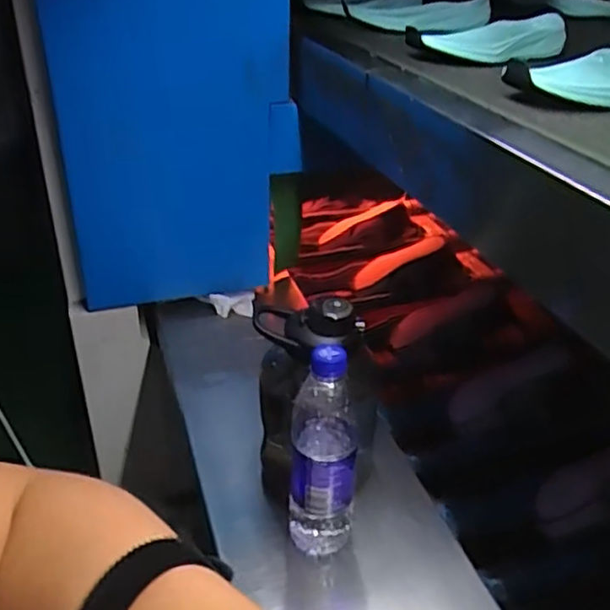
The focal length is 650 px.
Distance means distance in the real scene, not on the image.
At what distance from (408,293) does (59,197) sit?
644 millimetres

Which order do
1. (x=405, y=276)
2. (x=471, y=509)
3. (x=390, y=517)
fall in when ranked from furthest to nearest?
(x=405, y=276) > (x=471, y=509) > (x=390, y=517)

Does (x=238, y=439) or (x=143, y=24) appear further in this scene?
(x=238, y=439)

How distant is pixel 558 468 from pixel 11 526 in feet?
2.273

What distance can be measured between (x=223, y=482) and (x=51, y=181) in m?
0.620

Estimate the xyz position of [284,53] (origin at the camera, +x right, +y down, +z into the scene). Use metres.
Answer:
(-0.024, -0.302, 0.779)

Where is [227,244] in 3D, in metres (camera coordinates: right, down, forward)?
(-0.146, -0.115, 1.241)

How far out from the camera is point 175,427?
1.214 metres

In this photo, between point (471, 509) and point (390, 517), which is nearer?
point (390, 517)

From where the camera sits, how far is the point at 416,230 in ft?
4.678

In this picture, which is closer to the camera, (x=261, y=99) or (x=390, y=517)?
(x=390, y=517)

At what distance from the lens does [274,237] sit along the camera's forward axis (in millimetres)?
1200

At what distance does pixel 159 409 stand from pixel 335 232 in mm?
514

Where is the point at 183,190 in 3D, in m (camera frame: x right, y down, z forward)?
(-0.198, -0.188, 1.074)

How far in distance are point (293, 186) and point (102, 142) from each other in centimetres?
30.8

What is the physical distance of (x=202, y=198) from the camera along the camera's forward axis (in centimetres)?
109.0

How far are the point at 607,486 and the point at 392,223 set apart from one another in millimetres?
781

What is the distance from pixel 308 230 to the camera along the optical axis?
1.430 metres

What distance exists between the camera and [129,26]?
27.36 inches

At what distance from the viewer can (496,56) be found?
737 mm

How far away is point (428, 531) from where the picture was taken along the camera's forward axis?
69.1 cm

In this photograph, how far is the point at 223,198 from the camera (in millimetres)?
1112

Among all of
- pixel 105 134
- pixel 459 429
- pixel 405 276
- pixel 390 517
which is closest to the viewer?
pixel 390 517
